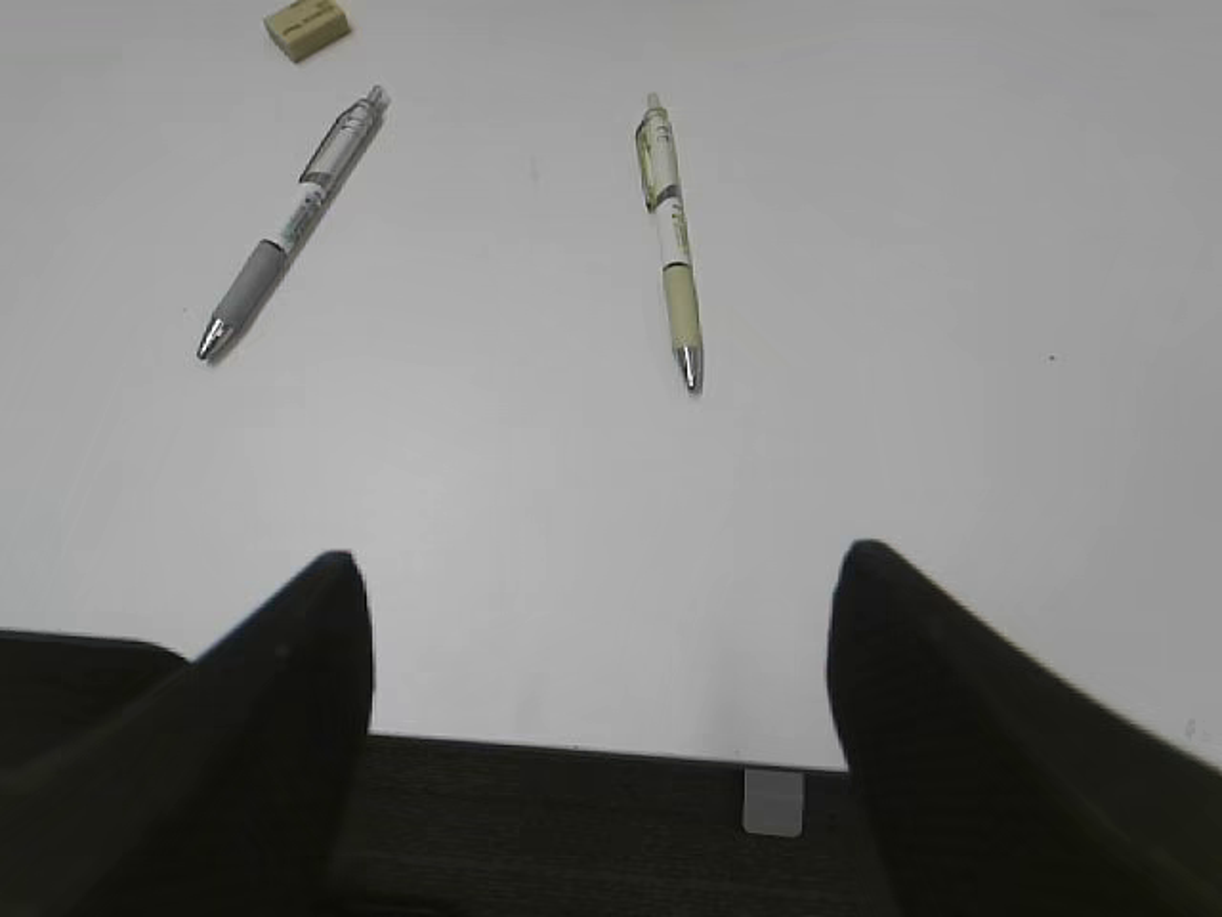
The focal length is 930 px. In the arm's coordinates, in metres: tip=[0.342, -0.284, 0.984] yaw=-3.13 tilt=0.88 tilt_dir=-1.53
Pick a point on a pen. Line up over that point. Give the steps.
Pen: pixel (354, 125)
Going straight down, the gripper lands at: (630, 848)
Offset right in the picture: about -0.108 m
Offset up in the picture: about 0.262 m
Picture right, in the arm's axes = (cos(yaw), sin(yaw)) = (cos(-3.13), sin(-3.13)) = (-1.000, -0.012)
Picture up, in the arm's axes = (-sin(yaw), cos(yaw)) = (0.012, -1.000)
Move = offset right * picture right + offset up * picture up = -0.108 * (-1.000, -0.012) + 0.262 * (0.012, -1.000) = (0.111, -0.261) m
New position = tip + move = (0.342, -0.284) + (0.111, -0.261) = (0.453, -0.545) m
Length of the move = sqrt(0.111^2 + (-0.261)^2) = 0.284 m
Lined up before moving (within 0.02 m)? 0.284 >= 0.02, so no
